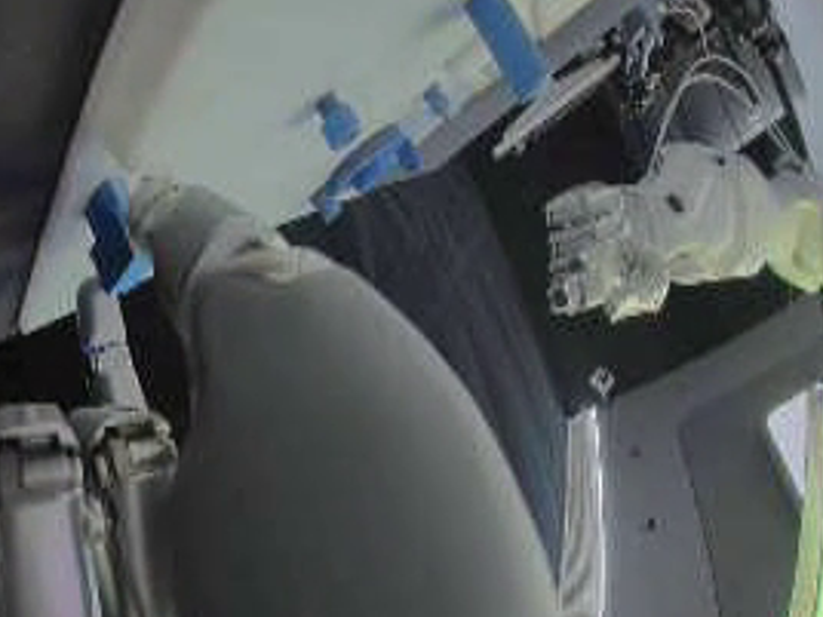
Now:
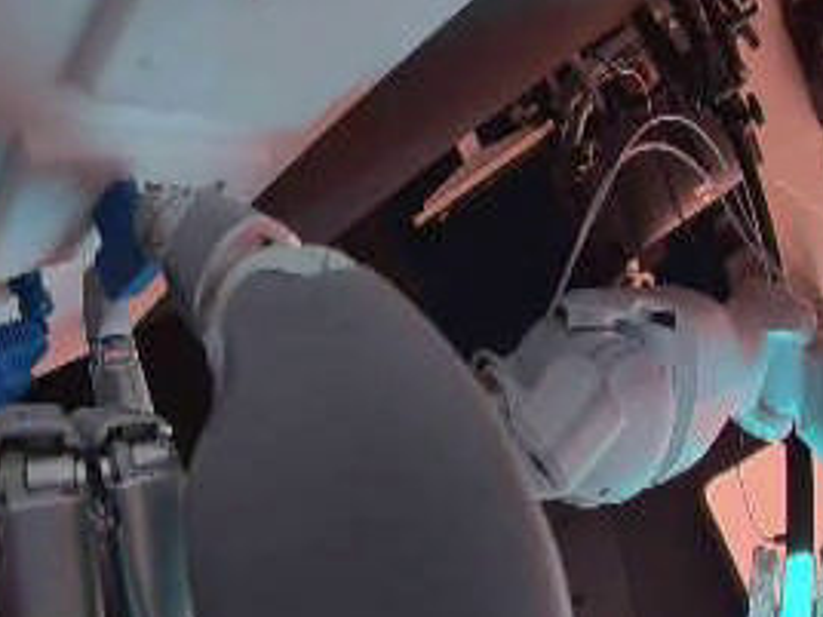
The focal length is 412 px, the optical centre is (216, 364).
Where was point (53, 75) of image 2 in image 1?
out of view
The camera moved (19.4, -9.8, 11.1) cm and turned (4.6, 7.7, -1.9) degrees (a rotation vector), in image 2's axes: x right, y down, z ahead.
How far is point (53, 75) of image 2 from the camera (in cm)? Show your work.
Same point in image 1: out of view, so can't triangulate
Depth ≈ 7.9 cm
